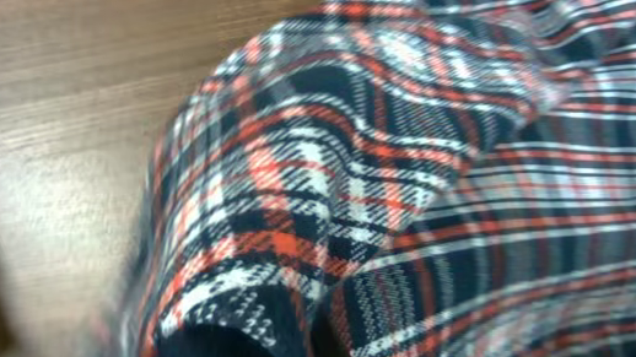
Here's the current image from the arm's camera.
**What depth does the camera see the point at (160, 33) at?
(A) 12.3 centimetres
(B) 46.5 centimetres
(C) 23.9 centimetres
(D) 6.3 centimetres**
(C) 23.9 centimetres

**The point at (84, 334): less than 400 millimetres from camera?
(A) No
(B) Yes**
(B) Yes

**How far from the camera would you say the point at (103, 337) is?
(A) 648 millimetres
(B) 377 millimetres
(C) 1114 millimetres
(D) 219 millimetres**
(D) 219 millimetres

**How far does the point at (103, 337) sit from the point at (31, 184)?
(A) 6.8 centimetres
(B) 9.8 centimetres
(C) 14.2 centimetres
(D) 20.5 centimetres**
(B) 9.8 centimetres

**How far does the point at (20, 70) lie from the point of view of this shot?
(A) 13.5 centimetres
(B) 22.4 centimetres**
(B) 22.4 centimetres

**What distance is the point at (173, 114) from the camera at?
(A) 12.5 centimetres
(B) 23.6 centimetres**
(B) 23.6 centimetres

